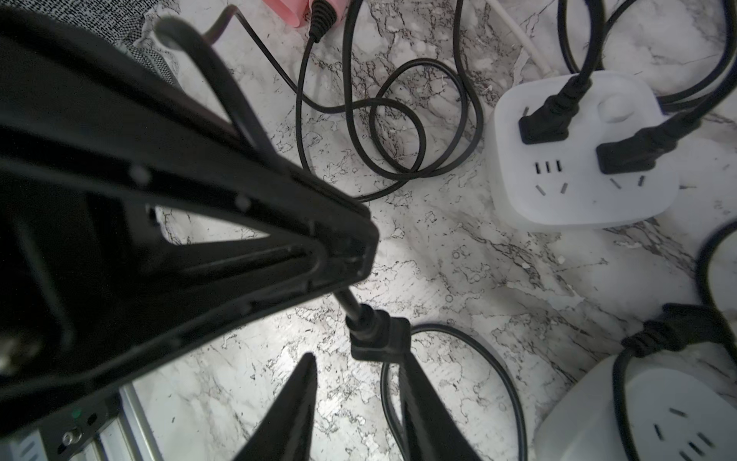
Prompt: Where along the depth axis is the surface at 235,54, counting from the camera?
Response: 28.2 cm

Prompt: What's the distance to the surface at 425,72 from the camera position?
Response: 23.3 cm

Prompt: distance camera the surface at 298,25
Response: 26.8 cm

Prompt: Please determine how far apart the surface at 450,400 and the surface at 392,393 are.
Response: 4.0 cm

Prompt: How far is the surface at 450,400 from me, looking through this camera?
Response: 18.0 cm

